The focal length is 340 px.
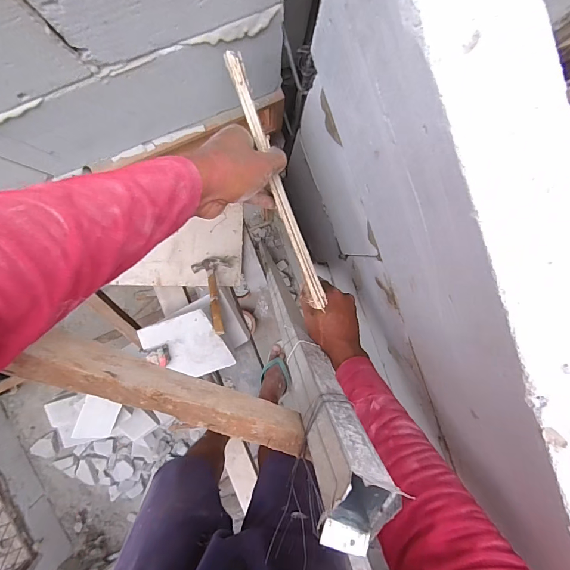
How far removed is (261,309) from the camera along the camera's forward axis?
3.987 feet

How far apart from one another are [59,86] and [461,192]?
0.42 metres

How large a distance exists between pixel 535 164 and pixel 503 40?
0.235ft

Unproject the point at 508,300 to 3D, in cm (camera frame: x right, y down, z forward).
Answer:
(13.7, 0.9, 20.7)

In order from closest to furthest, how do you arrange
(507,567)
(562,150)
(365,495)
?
1. (562,150)
2. (365,495)
3. (507,567)

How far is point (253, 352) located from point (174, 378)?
930 mm

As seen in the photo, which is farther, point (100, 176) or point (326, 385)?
point (326, 385)

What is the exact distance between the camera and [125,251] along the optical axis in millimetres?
242

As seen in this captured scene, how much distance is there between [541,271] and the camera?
0.674 feet

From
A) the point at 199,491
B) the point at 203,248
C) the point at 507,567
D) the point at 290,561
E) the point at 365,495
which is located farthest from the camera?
the point at 203,248

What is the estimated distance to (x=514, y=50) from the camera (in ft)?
0.63

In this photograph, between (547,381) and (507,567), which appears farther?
(507,567)

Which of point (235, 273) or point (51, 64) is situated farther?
point (235, 273)

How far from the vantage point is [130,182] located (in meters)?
0.24

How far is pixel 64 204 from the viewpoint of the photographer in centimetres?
20.0

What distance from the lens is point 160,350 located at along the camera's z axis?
1026mm

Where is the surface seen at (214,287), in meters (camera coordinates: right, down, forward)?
(-0.227, 0.007, 1.097)

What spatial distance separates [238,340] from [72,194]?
0.94 m

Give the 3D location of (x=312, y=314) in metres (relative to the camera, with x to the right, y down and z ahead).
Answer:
(0.040, 0.044, 0.500)

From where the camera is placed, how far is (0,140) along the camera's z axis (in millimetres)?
418

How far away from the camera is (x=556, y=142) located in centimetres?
20.0

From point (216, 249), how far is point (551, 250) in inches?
41.31

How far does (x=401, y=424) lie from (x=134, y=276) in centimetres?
103.4
